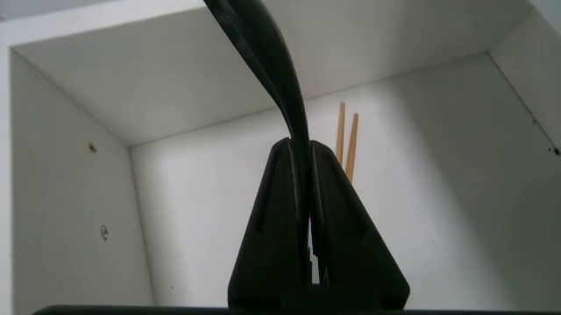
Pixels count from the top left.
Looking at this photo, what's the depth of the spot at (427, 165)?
Its depth is about 268 millimeters.
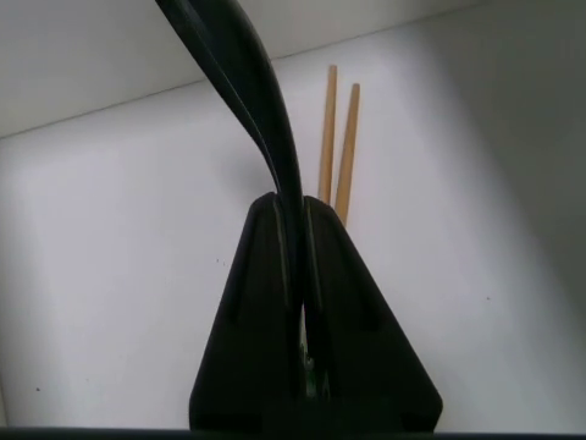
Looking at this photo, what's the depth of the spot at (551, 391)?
Its depth is about 193 millimeters.
